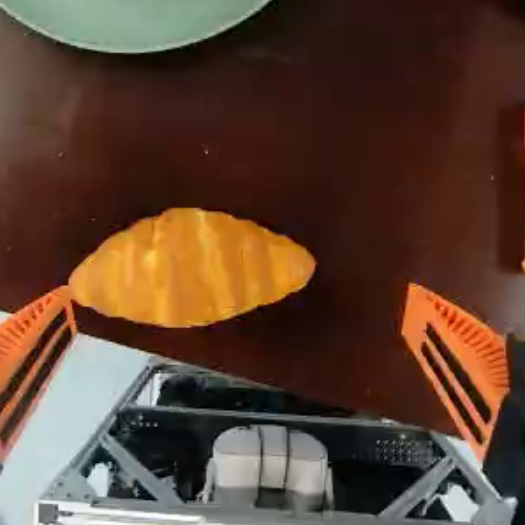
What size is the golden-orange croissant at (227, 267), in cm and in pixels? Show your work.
Real size ≈ 13.6 cm
Opposite edges: (76, 267), (312, 267)
Size in the image = 312 − 76 = 236 px
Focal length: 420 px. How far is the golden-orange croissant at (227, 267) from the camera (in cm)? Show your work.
Depth = focal length × real size / size in the image = 420 × 13.6 / 236 = 24.2 cm
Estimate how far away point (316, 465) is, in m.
0.573
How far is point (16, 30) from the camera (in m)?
0.277
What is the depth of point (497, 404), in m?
0.115
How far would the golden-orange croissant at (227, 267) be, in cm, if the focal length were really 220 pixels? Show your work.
Depth = focal length × real size / size in the image = 220 × 13.6 / 236 = 12.7 cm
